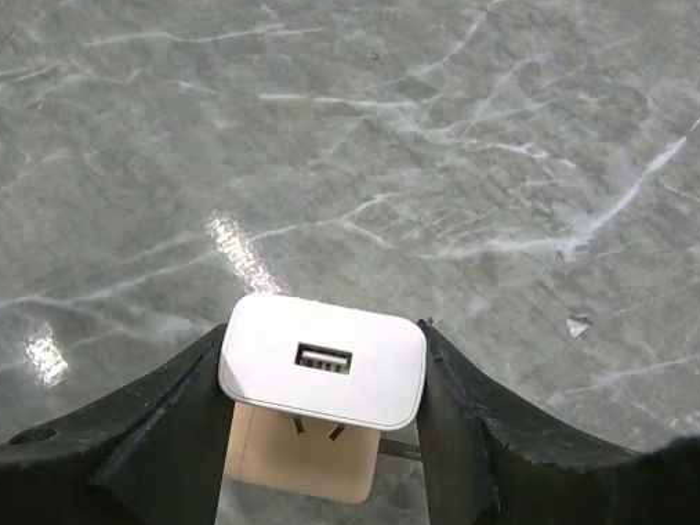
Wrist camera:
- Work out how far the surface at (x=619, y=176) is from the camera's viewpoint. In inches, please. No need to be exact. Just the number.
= 11
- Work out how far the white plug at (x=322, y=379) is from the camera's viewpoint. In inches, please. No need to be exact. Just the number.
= 5
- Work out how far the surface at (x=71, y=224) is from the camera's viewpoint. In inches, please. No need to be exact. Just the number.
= 10
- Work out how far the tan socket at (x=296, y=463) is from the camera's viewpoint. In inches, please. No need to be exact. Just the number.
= 7
